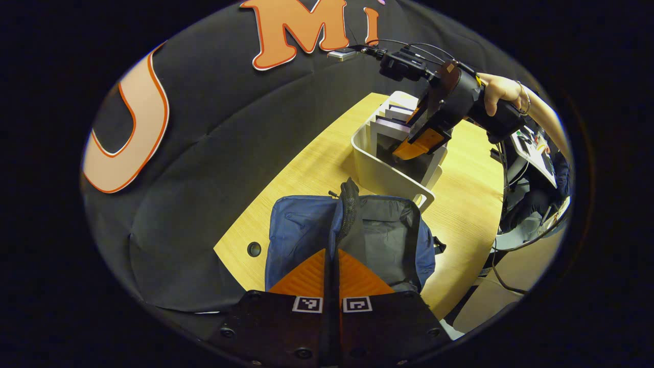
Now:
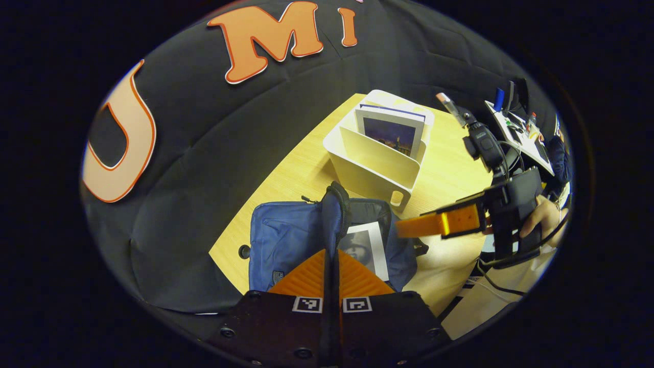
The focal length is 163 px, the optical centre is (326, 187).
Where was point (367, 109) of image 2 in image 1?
[394, 109]
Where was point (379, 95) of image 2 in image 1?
[402, 96]
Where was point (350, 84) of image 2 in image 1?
[368, 83]
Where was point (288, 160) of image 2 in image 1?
[304, 155]
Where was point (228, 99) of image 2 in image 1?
[252, 86]
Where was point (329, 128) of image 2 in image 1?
[346, 126]
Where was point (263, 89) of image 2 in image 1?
[288, 79]
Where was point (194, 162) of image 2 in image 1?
[208, 152]
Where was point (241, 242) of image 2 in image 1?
[251, 238]
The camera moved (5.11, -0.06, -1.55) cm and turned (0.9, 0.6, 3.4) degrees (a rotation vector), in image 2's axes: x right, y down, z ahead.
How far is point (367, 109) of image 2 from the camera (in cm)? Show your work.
Match in image 1: (394, 109)
Lens distortion: too large to triangulate
Depth ~ 33.8 cm
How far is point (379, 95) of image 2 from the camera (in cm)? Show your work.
Match in image 1: (402, 96)
Lens distortion: too large to triangulate
Depth ~ 46.9 cm
